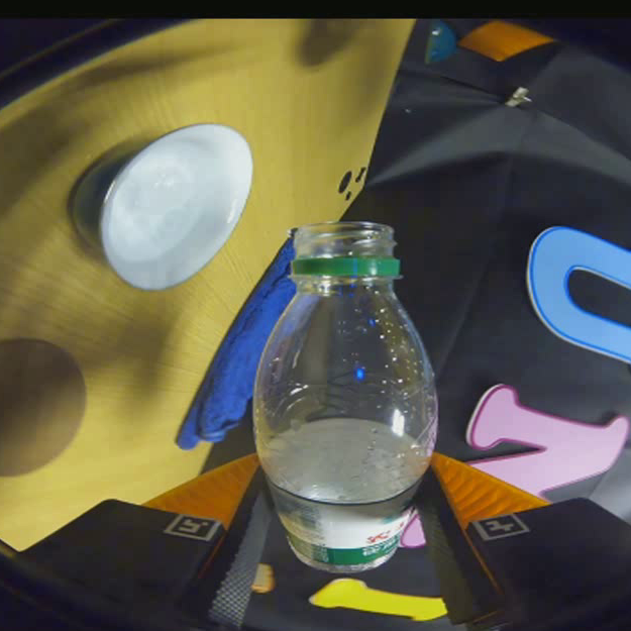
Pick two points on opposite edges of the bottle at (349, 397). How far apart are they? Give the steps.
Actual size ≈ 6.0 cm
Opposite edges: (253, 397), (435, 397)
Apparent size = 435 - 253 = 182 px
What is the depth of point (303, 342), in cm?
9.9
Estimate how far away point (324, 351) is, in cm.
9.7
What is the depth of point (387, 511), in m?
0.11
